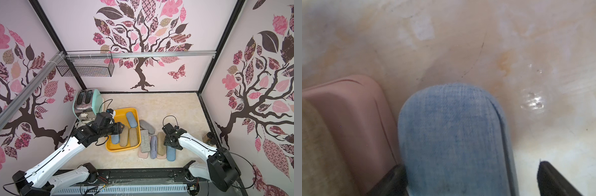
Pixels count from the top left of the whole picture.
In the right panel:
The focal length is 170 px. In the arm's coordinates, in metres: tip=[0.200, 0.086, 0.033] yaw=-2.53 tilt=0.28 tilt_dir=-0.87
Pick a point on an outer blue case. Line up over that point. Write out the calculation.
Outer blue case: pixel (453, 140)
Going straight down, the gripper lands at: (475, 176)
Gap right in the image ≈ -0.011 m
Gap up in the image ≈ 0.021 m
Image right, in the arm's axes = (cos(yaw), sin(yaw)) = (cos(-2.53), sin(-2.53)) = (-0.819, -0.574)
Image up, in the arm's axes = (-sin(yaw), cos(yaw)) = (0.574, -0.819)
Move = gap right * image right + gap up * image up = -0.011 * (-0.819, -0.574) + 0.021 * (0.574, -0.819) = (0.021, -0.011) m
Goal = tip + move = (0.200, 0.086) + (0.021, -0.011) = (0.221, 0.075) m
Distance to move = sqrt(0.021^2 + (-0.011)^2) = 0.024 m
Lined up already (within 0.02 m)? 0.024 >= 0.02, so no
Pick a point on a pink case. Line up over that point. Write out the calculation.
Pink case: pixel (354, 114)
Going straight down, the gripper lands at: (475, 176)
Gap right in the image ≈ -0.063 m
Gap up in the image ≈ 0.033 m
Image right, in the arm's axes = (cos(yaw), sin(yaw)) = (cos(-2.53), sin(-2.53)) = (-0.819, -0.574)
Image up, in the arm's axes = (-sin(yaw), cos(yaw)) = (0.574, -0.819)
Move = gap right * image right + gap up * image up = -0.063 * (-0.819, -0.574) + 0.033 * (0.574, -0.819) = (0.071, 0.009) m
Goal = tip + move = (0.200, 0.086) + (0.071, 0.009) = (0.271, 0.095) m
Distance to move = sqrt(0.071^2 + 0.009^2) = 0.072 m
Lined up already (within 0.02 m)? 0.072 >= 0.02, so no
